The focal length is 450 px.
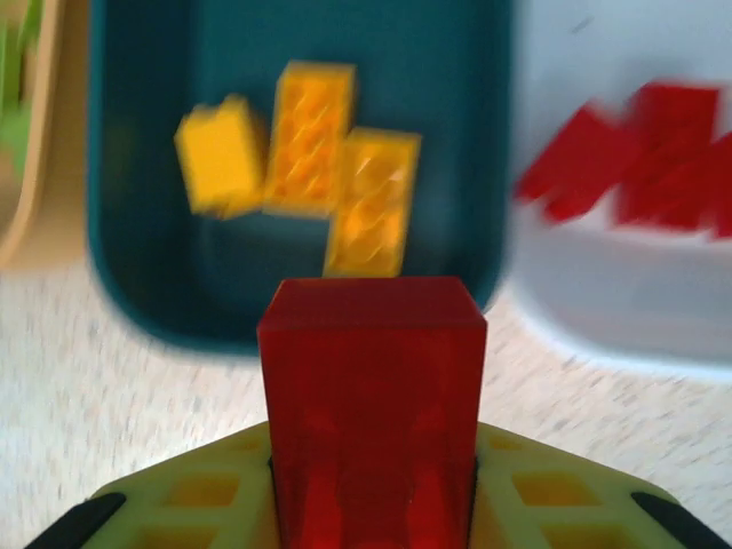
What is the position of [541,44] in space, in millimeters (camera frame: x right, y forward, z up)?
(86, 219, 116)

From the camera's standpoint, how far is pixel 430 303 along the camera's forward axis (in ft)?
0.218

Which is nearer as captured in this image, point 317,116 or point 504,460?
point 504,460

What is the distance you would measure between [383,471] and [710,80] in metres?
0.248

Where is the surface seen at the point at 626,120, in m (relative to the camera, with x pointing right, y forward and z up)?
(0.124, 0.213, 0.076)

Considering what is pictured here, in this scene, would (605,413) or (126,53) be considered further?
(605,413)

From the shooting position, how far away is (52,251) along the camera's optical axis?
0.687 feet

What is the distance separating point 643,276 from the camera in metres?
0.214

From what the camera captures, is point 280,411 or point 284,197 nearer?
point 280,411

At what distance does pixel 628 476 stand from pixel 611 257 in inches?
6.83

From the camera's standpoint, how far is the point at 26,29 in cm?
23.1

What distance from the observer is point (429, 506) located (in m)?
0.068

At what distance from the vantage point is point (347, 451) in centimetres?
6.5

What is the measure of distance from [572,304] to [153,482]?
203 millimetres

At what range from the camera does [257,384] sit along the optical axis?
0.778 feet

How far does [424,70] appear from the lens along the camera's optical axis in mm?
221

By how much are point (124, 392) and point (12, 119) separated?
148mm

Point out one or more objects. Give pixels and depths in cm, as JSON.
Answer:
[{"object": "held red brick", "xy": [372, 389], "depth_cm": 6.2}]
